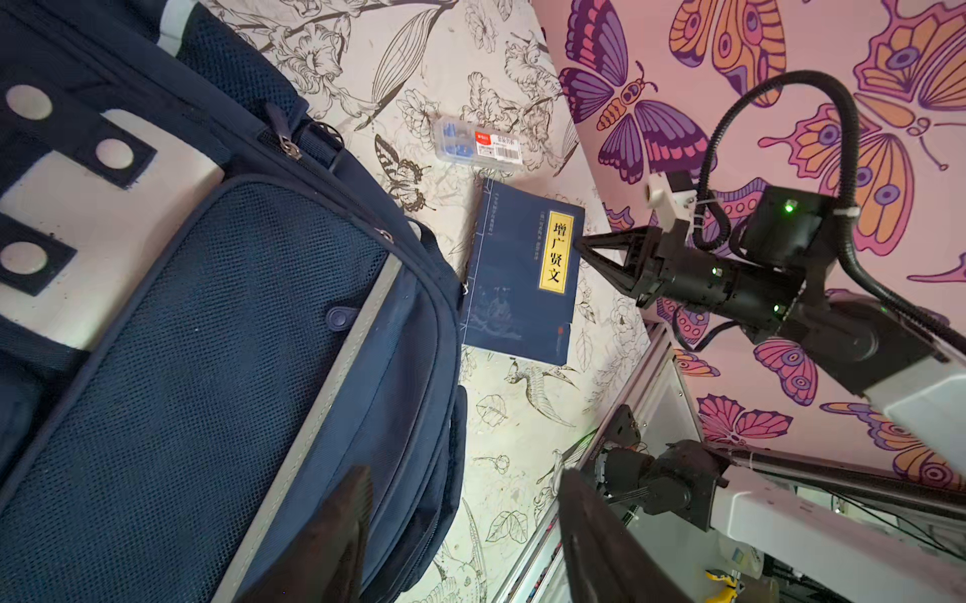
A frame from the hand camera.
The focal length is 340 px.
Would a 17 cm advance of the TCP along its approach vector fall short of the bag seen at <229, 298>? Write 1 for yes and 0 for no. 0
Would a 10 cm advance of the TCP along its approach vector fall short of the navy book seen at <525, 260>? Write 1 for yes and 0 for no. 1
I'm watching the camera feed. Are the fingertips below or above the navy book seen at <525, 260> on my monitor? below
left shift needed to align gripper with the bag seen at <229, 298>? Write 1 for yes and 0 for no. 1
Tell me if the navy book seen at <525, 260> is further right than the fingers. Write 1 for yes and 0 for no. 1
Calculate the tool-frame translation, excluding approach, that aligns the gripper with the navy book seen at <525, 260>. 7.8 cm to the right, then 6.2 cm down
